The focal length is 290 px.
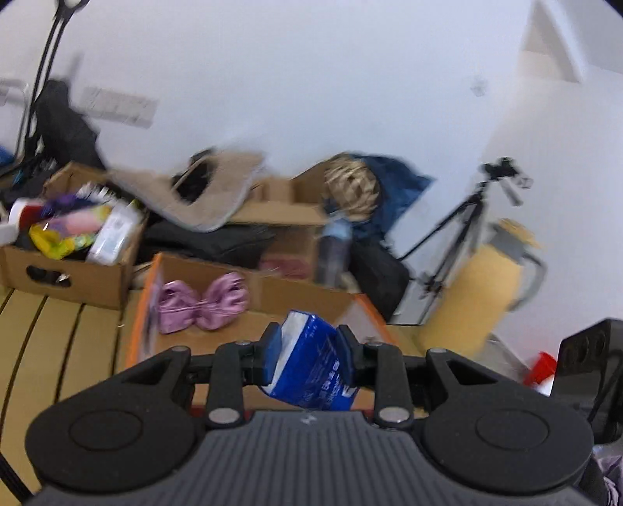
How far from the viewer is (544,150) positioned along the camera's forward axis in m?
1.129

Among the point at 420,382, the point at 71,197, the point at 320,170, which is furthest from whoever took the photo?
the point at 320,170

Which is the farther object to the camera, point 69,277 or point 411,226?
point 411,226

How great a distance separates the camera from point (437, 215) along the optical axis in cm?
129.9

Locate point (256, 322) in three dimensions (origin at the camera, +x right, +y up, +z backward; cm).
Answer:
(-8.1, -9.4, -42.5)

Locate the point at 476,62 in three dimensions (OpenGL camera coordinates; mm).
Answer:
(756, 903, -936)

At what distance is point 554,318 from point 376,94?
152.0 centimetres

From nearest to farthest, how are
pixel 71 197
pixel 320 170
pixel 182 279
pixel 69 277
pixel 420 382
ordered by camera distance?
pixel 420 382, pixel 69 277, pixel 182 279, pixel 71 197, pixel 320 170

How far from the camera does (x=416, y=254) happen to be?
134.5 cm

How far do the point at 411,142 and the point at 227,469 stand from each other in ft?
3.942

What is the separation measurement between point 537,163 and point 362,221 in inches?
45.72

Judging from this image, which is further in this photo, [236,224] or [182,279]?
[236,224]

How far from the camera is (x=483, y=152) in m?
1.216

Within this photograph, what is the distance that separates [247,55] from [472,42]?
3.290 ft

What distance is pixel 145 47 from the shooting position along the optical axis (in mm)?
568

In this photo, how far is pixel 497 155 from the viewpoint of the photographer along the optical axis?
120.4 cm

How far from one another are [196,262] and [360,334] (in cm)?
27.7

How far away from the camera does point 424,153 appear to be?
109.5 centimetres

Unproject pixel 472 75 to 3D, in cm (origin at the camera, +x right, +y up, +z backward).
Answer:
(73.2, 83.5, -96.8)

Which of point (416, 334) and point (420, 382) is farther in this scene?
point (416, 334)

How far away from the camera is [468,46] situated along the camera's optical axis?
0.883 metres

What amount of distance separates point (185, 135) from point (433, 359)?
2.932ft

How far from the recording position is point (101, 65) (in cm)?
53.5
